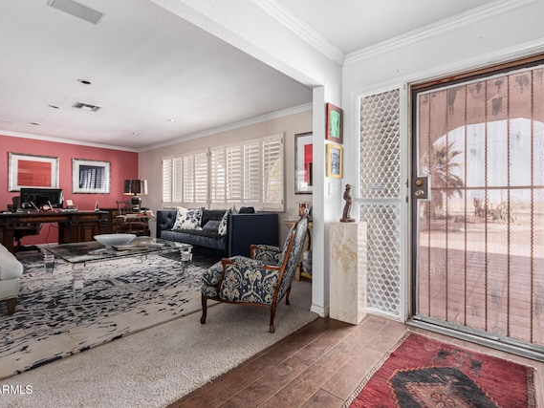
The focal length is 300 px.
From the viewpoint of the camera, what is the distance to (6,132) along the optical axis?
6.25 m

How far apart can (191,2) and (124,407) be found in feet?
7.38

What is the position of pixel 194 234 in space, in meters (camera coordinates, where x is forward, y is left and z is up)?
(5.03, 1.31, -0.52)

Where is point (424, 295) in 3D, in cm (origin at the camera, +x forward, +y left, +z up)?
(280, -143, -86)

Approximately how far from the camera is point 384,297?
2.83 metres

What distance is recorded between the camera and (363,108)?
295 cm

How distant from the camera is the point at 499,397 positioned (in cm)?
166

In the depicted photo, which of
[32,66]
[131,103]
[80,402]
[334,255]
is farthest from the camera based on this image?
[131,103]

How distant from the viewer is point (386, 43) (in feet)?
8.90

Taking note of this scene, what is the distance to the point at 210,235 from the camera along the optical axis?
187 inches

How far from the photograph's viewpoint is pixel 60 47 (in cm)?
285

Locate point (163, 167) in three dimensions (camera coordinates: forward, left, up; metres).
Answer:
(7.58, 2.78, 0.93)

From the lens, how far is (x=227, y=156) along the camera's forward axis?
594cm

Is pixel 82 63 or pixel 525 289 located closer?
pixel 525 289

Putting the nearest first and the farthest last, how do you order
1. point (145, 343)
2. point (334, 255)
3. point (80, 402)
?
point (80, 402), point (145, 343), point (334, 255)

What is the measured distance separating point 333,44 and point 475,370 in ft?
9.23

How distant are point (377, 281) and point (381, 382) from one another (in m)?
1.19

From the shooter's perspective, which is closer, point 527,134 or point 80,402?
point 80,402

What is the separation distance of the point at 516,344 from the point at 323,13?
9.58ft

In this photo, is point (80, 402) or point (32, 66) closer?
point (80, 402)

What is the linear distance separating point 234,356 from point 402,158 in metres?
2.14

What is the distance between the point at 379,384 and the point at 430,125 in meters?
2.20

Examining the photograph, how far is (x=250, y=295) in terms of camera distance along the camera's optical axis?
2476mm
